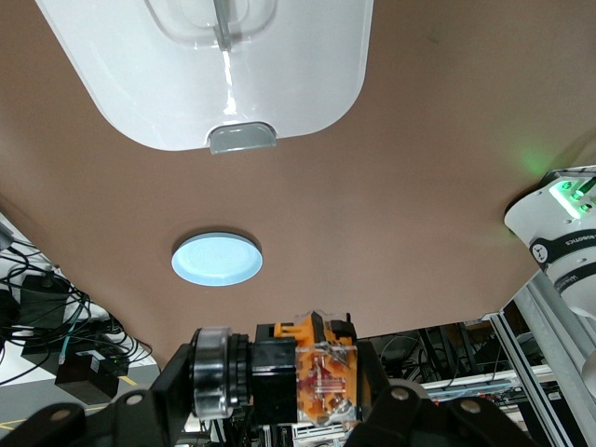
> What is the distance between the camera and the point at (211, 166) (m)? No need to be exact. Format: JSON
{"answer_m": 0.57}
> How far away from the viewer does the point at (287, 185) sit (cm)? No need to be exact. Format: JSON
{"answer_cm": 62}
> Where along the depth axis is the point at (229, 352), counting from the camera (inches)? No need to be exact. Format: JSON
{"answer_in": 6}
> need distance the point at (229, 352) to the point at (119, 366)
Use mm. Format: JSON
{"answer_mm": 1120}
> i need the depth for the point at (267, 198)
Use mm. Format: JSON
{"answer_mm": 641}
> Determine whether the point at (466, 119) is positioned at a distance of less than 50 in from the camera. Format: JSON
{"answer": true}
